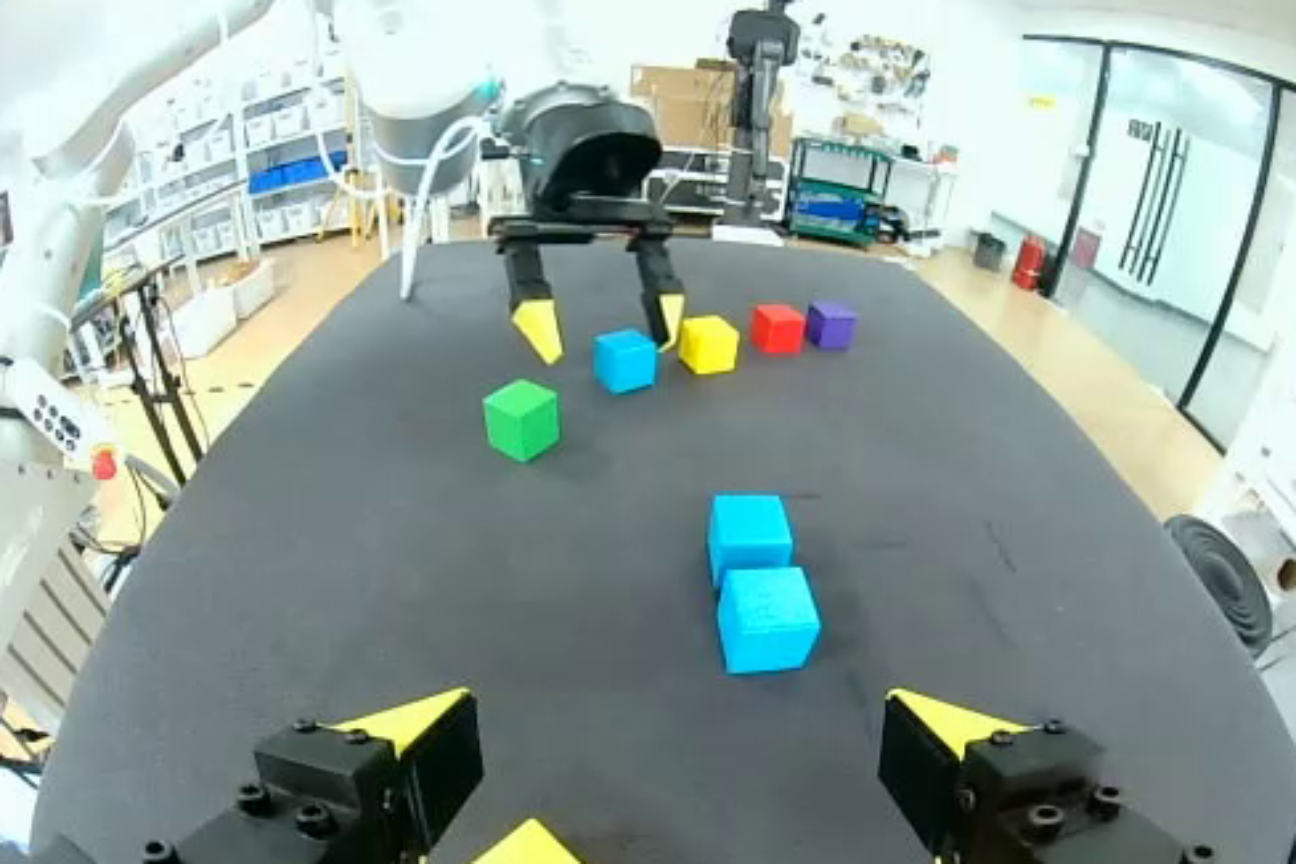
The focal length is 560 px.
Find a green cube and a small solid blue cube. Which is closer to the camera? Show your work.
Green cube: pixel (520, 414), depth ≈ 27.6 cm
Small solid blue cube: pixel (769, 616), depth ≈ 19.6 cm
Compare the depths: 19.6 < 27.6
Closer: small solid blue cube
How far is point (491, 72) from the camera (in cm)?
30.5
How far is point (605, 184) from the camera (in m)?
0.33
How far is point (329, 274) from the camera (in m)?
2.70
